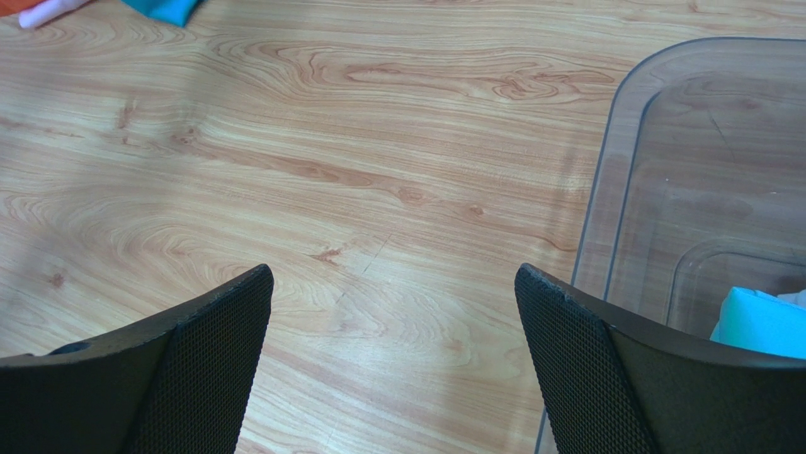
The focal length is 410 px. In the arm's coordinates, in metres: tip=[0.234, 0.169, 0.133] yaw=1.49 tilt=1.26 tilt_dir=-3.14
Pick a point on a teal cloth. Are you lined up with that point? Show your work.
Teal cloth: pixel (762, 322)
Going straight down, the gripper lands at: (446, 319)
Gap right in the picture ≈ 0.144 m
Gap up in the picture ≈ -0.014 m
Picture right, in the arm's axes = (cos(yaw), sin(yaw)) = (cos(1.49), sin(1.49)) = (0.081, 0.997)
Picture up, in the arm's axes = (-sin(yaw), cos(yaw)) = (-0.997, 0.081)
Move = gap right × picture right + gap up × picture up = 0.144 × (0.081, 0.997) + (-0.014) × (-0.997, 0.081) = (0.026, 0.142) m
New position = tip + move = (0.234, 0.169) + (0.026, 0.142) = (0.260, 0.311) m
Distance to move = √(0.026² + 0.142²) = 0.144 m
Lined up (within 0.02 m)? 0.144 ≥ 0.02, so no
